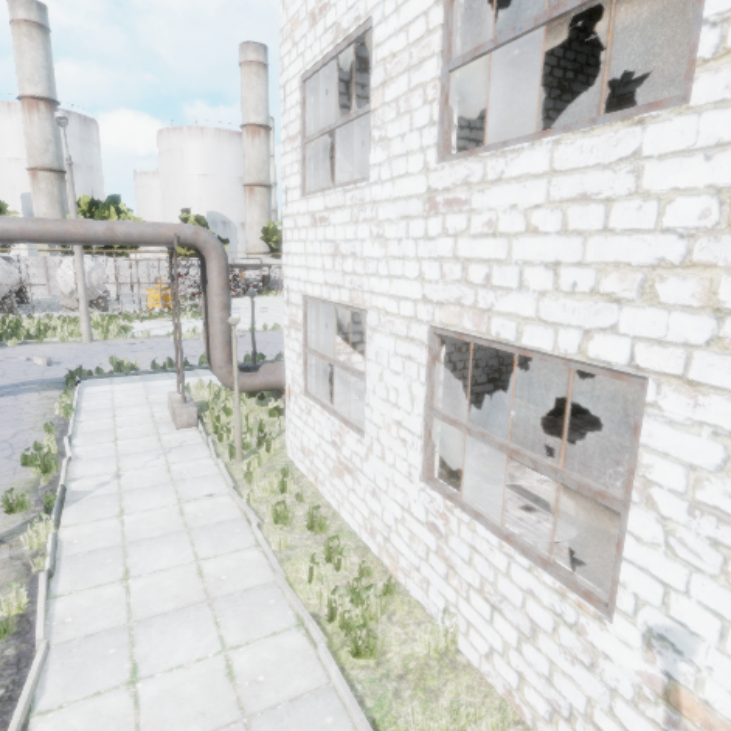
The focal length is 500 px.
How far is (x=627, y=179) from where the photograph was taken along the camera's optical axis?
3697mm

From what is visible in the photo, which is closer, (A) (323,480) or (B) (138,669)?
(B) (138,669)

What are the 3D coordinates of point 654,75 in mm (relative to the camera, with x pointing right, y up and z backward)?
(7312, 7352, -12590)

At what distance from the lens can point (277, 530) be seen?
28.5 ft

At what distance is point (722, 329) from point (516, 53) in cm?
1171

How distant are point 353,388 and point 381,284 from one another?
5.22 meters

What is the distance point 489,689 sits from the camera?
18.4ft

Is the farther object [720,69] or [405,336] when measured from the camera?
[405,336]

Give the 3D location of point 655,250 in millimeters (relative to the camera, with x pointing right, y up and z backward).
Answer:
(2075, 821, -3559)

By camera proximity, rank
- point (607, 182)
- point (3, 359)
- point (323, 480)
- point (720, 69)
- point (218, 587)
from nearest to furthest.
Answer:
point (720, 69) → point (607, 182) → point (218, 587) → point (323, 480) → point (3, 359)

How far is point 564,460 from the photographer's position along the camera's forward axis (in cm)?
1084

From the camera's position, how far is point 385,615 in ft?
22.0

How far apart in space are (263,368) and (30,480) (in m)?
6.69

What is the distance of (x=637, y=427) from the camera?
385 cm

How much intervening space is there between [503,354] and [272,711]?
1079 centimetres

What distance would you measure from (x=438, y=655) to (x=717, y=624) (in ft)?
11.6

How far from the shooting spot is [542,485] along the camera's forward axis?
9.72 meters

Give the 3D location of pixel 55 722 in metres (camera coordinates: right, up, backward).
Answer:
(-3.20, -3.68, -5.12)

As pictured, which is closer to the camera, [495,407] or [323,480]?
[323,480]

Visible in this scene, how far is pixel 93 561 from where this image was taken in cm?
774

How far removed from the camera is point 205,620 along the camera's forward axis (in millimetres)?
6567

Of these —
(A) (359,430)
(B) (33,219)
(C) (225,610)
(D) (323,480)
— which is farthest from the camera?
(B) (33,219)

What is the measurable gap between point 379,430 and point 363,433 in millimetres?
641
